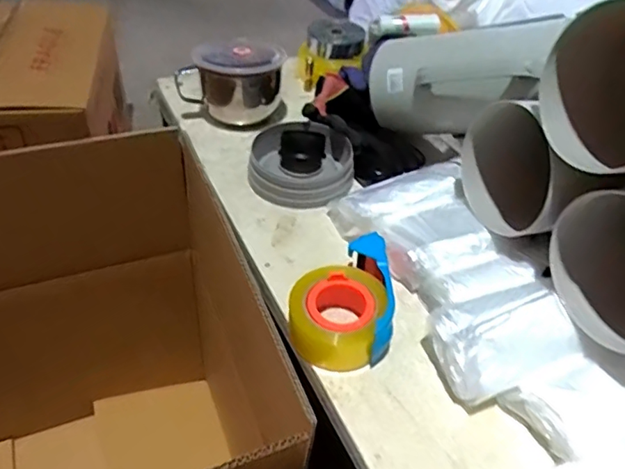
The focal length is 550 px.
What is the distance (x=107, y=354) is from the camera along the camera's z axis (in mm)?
1069

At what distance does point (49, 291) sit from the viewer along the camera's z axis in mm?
913

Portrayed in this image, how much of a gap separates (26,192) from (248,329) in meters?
0.53

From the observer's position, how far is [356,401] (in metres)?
0.56

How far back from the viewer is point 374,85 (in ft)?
2.68

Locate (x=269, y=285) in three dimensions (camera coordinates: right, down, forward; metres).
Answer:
(-0.054, 0.064, 0.686)

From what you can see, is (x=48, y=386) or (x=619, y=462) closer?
(x=619, y=462)

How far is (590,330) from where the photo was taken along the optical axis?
557 mm

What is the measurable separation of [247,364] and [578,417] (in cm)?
80.2

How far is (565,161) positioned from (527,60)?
0.20m

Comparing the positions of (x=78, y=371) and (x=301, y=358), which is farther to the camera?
(x=78, y=371)

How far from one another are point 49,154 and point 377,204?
1.444 feet

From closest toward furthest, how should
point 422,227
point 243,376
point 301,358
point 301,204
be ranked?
1. point 301,358
2. point 422,227
3. point 301,204
4. point 243,376

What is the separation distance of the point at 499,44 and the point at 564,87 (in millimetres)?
174

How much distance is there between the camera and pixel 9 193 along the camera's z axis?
77.2 cm

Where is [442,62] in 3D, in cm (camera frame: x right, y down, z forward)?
(17.7, -23.3, 74.4)

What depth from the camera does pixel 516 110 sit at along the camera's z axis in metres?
0.61

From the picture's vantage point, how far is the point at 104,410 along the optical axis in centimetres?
114.6

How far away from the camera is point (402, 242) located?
668 mm

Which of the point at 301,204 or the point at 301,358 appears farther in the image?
the point at 301,204

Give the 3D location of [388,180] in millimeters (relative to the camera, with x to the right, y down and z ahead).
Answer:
(104, -75, 759)

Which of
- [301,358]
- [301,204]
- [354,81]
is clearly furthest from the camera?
[354,81]

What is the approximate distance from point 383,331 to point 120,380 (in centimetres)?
74.8
